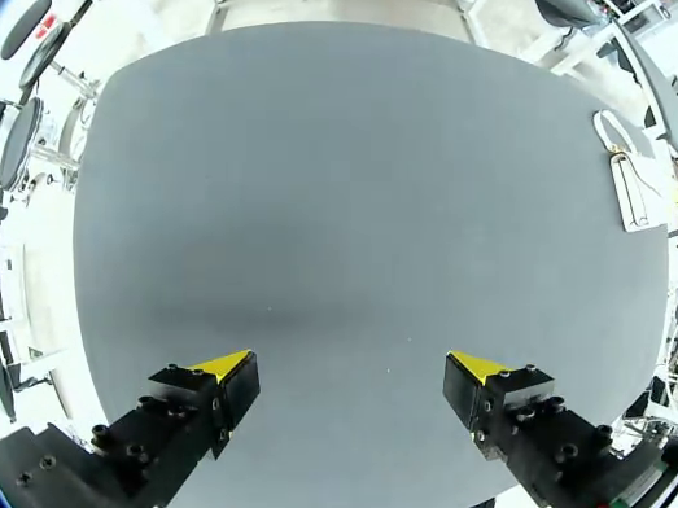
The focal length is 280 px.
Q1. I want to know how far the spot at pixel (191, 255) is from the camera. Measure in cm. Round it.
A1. Around 24 cm.

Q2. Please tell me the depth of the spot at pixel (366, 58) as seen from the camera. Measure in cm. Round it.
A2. I'd estimate 25 cm.

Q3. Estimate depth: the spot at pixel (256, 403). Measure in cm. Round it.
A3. Roughly 24 cm from the viewpoint.

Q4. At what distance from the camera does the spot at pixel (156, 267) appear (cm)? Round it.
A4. Estimated at 23 cm.

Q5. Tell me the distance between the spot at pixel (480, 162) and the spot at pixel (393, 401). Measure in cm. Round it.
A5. I'd say 27 cm.

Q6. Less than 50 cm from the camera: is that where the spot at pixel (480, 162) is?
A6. Yes.

